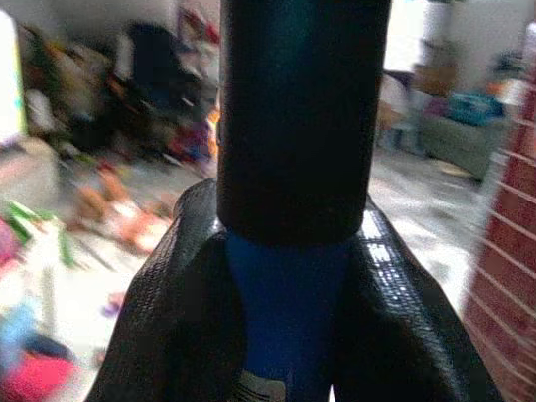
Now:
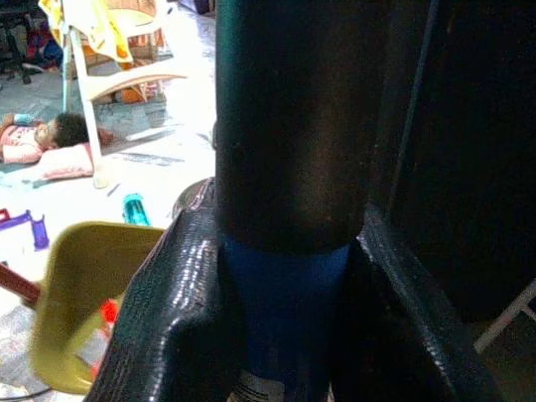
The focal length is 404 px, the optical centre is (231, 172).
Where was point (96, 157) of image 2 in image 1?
hidden
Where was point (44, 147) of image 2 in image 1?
hidden
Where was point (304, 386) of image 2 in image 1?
on the gripper
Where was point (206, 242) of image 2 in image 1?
moved
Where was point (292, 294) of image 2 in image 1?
on the gripper
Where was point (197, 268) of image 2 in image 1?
moved
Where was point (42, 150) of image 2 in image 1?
hidden
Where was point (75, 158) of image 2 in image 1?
hidden
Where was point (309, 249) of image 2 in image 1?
on the gripper
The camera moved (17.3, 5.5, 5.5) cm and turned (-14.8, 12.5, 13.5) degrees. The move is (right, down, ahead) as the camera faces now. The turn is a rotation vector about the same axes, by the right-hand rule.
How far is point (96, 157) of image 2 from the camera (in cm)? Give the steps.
Match in image 1: hidden, so can't triangulate
Depth ≈ 156.5 cm
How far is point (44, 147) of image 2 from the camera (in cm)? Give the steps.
Match in image 1: hidden, so can't triangulate
Depth ≈ 166.7 cm
